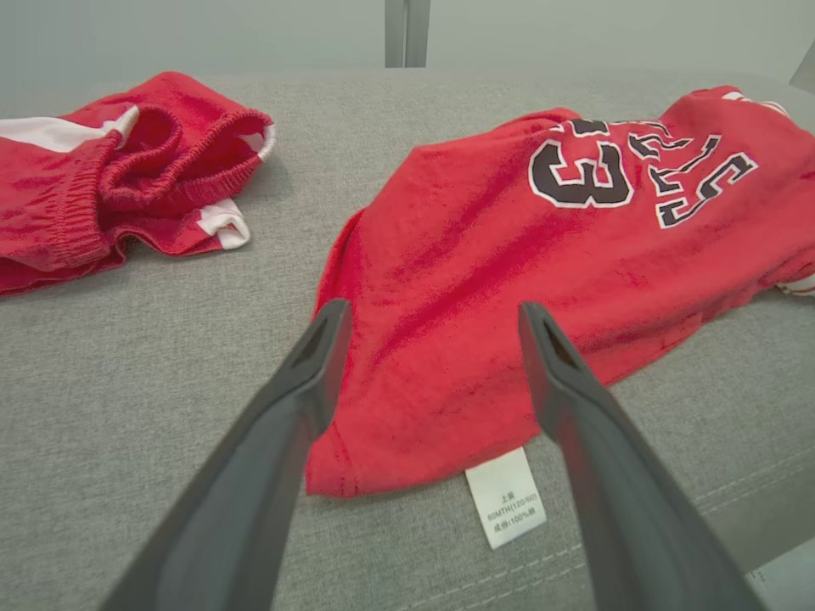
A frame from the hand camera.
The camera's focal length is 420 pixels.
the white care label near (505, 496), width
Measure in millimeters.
26 millimeters

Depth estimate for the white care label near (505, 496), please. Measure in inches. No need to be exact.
7 inches

